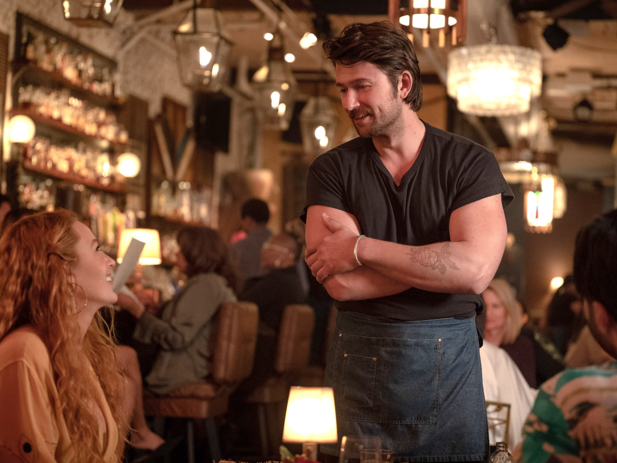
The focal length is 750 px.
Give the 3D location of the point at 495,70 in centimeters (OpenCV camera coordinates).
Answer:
(123, -106, 489)

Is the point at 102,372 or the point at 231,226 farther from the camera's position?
the point at 231,226

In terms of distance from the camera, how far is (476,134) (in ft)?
38.6

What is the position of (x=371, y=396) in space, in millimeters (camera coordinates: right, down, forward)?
(149, 391, 1776)

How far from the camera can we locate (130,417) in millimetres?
3808

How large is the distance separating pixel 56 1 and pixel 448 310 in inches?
203

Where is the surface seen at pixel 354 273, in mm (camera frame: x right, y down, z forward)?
(110, 99, 1789)

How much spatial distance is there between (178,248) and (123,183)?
2453mm

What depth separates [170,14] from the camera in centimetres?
698

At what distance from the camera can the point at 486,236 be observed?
1.76 m

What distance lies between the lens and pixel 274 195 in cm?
1056

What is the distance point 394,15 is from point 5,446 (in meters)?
2.22

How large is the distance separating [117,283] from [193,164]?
17.4 feet

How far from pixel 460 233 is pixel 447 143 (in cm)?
25

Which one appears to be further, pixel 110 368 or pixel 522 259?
pixel 522 259

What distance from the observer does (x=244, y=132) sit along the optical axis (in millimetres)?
10360

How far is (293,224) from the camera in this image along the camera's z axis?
6.12 meters

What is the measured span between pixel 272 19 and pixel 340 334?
16.9ft

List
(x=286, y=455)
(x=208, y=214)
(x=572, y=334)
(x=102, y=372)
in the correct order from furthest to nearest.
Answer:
1. (x=208, y=214)
2. (x=572, y=334)
3. (x=102, y=372)
4. (x=286, y=455)

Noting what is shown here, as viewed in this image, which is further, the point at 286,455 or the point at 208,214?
the point at 208,214

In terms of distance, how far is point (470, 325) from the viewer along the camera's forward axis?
1.84m

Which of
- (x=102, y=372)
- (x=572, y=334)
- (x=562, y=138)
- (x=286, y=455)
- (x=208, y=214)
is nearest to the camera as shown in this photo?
(x=286, y=455)

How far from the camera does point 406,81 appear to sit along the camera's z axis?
1854mm
